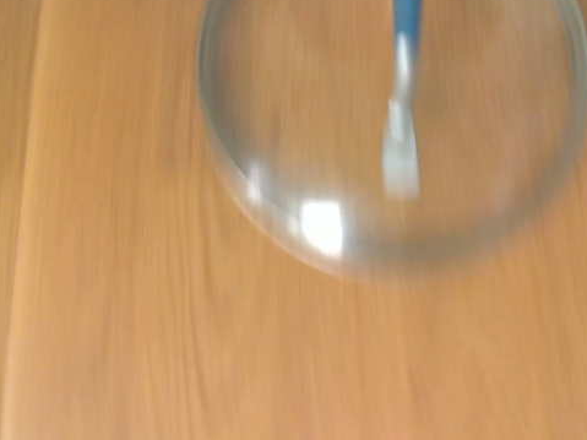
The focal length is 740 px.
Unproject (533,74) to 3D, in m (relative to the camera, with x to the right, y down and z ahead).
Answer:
(0.103, -0.063, 0.314)

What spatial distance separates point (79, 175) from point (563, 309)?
20.6 centimetres

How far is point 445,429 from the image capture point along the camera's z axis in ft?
0.96

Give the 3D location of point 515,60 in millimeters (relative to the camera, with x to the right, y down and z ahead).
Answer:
(96, -69, 315)

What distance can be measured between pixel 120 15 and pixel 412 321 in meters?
0.18

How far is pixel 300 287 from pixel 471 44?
0.419 feet

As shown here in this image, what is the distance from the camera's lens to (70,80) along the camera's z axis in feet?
1.05

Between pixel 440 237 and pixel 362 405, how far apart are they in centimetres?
7.4

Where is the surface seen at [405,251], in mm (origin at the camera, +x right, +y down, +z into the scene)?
(46, 13, 305)

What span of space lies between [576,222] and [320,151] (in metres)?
0.11

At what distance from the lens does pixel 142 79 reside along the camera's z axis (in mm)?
319

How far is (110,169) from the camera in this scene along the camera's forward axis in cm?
31.4

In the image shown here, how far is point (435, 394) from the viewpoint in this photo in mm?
296

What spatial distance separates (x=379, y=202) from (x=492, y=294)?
59 millimetres

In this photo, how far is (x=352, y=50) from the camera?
0.32 metres

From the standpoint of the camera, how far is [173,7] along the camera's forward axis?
0.32 m

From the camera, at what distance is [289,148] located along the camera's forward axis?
0.31 metres

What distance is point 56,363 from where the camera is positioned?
302 millimetres
